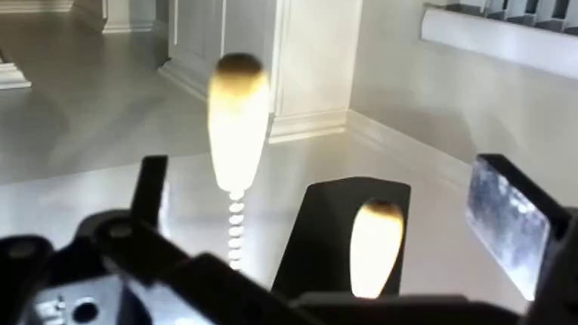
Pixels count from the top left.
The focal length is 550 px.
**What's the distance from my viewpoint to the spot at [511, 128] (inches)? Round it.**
55

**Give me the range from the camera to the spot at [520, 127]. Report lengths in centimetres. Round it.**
137

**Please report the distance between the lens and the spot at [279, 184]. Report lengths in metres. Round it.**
1.44

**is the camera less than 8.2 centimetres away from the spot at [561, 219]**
no

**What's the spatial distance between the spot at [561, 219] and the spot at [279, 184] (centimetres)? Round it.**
131

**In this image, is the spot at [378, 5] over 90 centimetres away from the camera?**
yes

